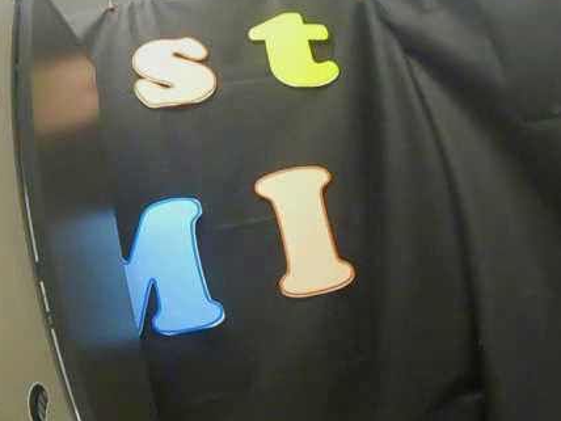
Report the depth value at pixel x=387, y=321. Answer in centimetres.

83.5

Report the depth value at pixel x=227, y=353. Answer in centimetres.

78.5

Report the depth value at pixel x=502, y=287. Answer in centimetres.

73.5

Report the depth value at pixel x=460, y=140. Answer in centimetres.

82.4

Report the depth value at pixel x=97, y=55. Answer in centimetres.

92.0

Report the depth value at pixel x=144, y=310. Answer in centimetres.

76.2

